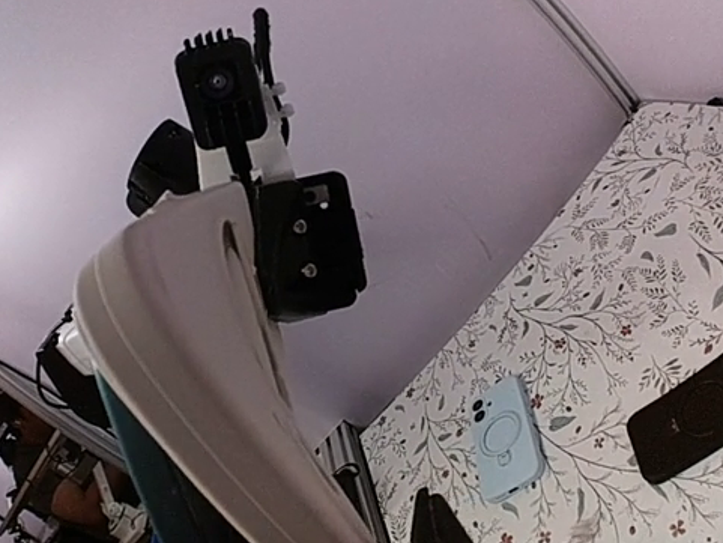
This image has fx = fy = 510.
What is the distance between the camera and the surface at [462, 127]? Reply in plain English.
=> Relative to the camera, the surface at [462, 127] sits at a depth of 0.740 m.
Please tell me the depth of the surface at [535, 142] as seen from the camera. Reply in plain English.
=> Measured from the camera, the surface at [535, 142] is 0.768 m away.
From where this photo was taken, how far away is the surface at [561, 56]? Reply in plain English.
=> The surface at [561, 56] is at a depth of 0.732 m.
How distant is the surface at [375, 68] from the surface at [381, 122]? Reply in plain English.
=> In the real scene, the surface at [381, 122] and the surface at [375, 68] are separated by 0.079 m, point to point.
